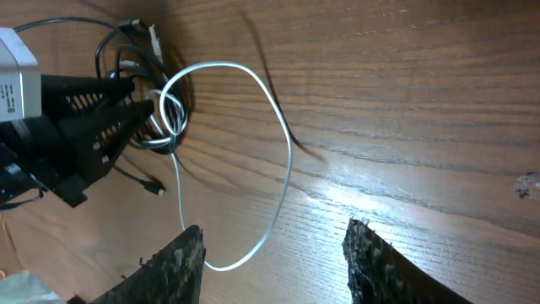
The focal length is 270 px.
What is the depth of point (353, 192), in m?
0.21
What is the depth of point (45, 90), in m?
0.21
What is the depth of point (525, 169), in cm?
15.0
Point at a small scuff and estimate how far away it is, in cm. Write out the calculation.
Location: (527, 181)
Endpoints: (526, 173), (526, 196)
Apparent size = 196 - 173 = 23 px
Real size ≈ 1.3 cm
Distance = focal length · real size / apparent size = 270 · 1.3 / 23 = 15.3 cm
